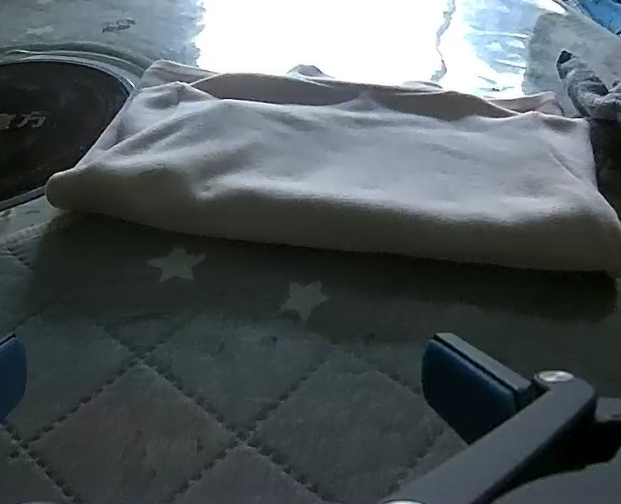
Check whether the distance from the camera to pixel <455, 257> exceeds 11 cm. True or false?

True

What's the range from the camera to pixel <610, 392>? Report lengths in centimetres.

21.6 cm

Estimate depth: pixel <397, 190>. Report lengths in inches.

10.9 in

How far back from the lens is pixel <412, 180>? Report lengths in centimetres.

28.6 cm

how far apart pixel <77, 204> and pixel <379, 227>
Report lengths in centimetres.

14.0 cm

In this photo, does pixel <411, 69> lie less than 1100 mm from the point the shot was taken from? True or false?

True

